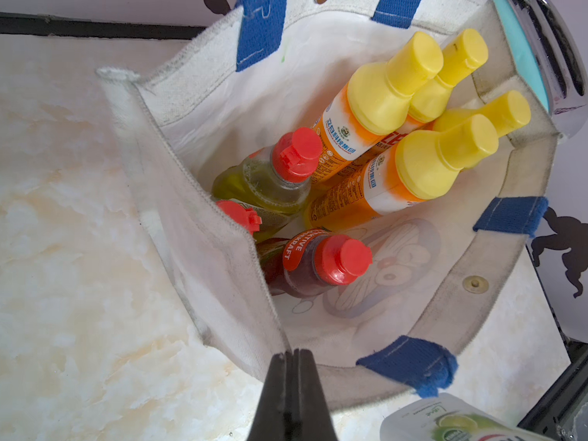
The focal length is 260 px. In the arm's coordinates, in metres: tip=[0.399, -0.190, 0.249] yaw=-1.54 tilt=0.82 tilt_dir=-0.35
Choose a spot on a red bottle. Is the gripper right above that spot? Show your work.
Red bottle: pixel (317, 262)
Where the gripper would land: (287, 369)
Gap right in the picture ≈ 0.041 m
Gap up in the picture ≈ 0.045 m
Picture right, in the arm's axes = (cos(yaw), sin(yaw)) = (cos(-1.54), sin(-1.54)) = (0.031, -1.000)
Picture up, in the arm's axes = (-sin(yaw), cos(yaw)) = (1.000, 0.031)
Move = gap right × picture right + gap up × picture up = 0.041 × (0.031, -1.000) + 0.045 × (1.000, 0.031) = (0.046, -0.040) m
Goal = tip + move = (0.399, -0.190) + (0.046, -0.040) = (0.445, -0.230) m
Length of the move = √(0.046² + (-0.040)²) = 0.061 m
Lined up (within 0.02 m)? 0.061 ≥ 0.02, so no
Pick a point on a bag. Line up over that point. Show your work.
Bag: pixel (252, 81)
Where the gripper would land: (287, 369)
Gap right in the picture ≈ -0.007 m
Gap up in the picture ≈ 0.157 m
Picture right, in the arm's axes = (cos(yaw), sin(yaw)) = (cos(-1.54), sin(-1.54)) = (0.031, -1.000)
Picture up, in the arm's axes = (-sin(yaw), cos(yaw)) = (1.000, 0.031)
Move = gap right × picture right + gap up × picture up = -0.007 × (0.031, -1.000) + 0.157 × (1.000, 0.031) = (0.157, 0.012) m
Goal = tip + move = (0.399, -0.190) + (0.157, 0.012) = (0.556, -0.178) m
Length of the move = √(0.157² + 0.012²) = 0.157 m
Lined up to begin with (within 0.02 m)? 0.157 ≥ 0.02, so no
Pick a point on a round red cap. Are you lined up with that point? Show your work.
Round red cap: pixel (296, 153)
Where the gripper would land: (287, 369)
Gap right in the picture ≈ 0.020 m
Gap up in the picture ≈ 0.105 m
Picture right, in the arm's axes = (cos(yaw), sin(yaw)) = (cos(-1.54), sin(-1.54)) = (0.031, -1.000)
Picture up, in the arm's axes = (-sin(yaw), cos(yaw)) = (1.000, 0.031)
Move = gap right × picture right + gap up × picture up = 0.020 × (0.031, -1.000) + 0.105 × (1.000, 0.031) = (0.106, -0.017) m
Goal = tip + move = (0.399, -0.190) + (0.106, -0.017) = (0.505, -0.207) m
Length of the move = √(0.106² + (-0.017)²) = 0.107 m
Lined up (within 0.02 m)? 0.107 ≥ 0.02, so no
